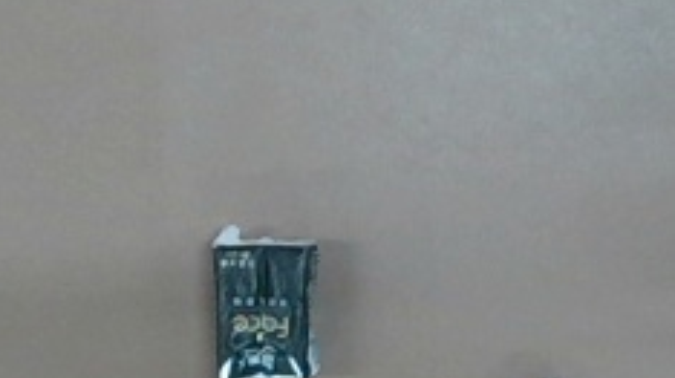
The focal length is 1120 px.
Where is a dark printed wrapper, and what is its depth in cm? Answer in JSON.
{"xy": [261, 272], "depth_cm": 57.2}
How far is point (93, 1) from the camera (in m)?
0.574
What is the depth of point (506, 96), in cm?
58.1
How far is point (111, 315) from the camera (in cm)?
60.3
